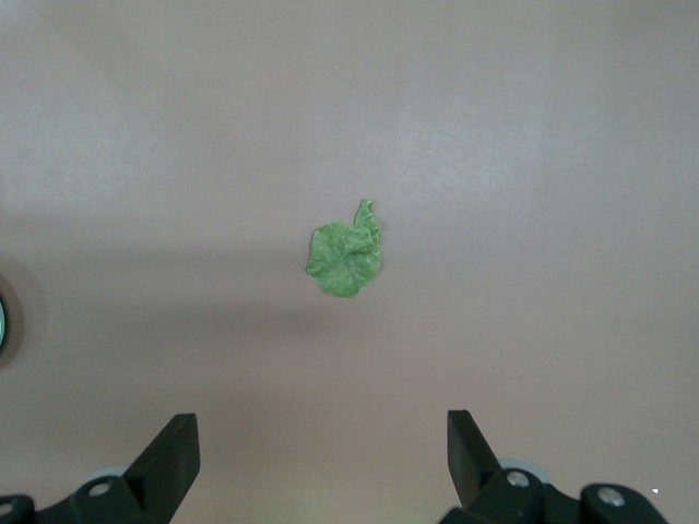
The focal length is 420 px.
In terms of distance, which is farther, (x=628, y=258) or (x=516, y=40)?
(x=628, y=258)

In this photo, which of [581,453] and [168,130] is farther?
[581,453]

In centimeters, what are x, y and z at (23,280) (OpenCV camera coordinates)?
(-51.4, 2.5, 65.4)

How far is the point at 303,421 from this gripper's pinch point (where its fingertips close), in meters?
0.540

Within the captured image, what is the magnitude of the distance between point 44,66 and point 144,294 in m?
0.355

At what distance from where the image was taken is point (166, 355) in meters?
0.660

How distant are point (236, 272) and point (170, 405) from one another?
0.809 feet

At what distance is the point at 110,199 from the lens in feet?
2.054

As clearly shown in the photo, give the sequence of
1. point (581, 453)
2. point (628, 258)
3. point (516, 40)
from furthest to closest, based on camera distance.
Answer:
point (581, 453), point (628, 258), point (516, 40)

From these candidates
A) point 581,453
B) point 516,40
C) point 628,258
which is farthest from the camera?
point 581,453

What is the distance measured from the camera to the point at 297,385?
657mm

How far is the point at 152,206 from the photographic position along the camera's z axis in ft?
2.050

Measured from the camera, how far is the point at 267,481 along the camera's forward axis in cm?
68.5

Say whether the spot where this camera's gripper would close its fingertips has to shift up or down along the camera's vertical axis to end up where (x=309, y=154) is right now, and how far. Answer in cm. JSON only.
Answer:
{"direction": "up", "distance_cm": 21.5}

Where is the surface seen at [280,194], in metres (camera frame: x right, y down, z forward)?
(-0.104, -0.100, 0.613)

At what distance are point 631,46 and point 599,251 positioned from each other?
27.5 centimetres

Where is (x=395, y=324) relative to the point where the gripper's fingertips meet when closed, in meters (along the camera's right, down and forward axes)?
(0.076, 0.032, 0.470)

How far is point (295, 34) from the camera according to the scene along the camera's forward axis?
575 millimetres

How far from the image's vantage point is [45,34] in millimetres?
592

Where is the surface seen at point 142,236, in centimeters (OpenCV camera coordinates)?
(-31.6, -4.1, 63.3)

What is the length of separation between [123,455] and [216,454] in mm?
157

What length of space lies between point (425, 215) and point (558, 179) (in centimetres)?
19.1

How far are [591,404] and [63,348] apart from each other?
0.828 metres

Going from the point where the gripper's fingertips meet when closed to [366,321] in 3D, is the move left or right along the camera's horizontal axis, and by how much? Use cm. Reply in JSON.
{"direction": "right", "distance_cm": 3.2}

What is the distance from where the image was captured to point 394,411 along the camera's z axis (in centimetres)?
65.5

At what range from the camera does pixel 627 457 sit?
0.647 metres
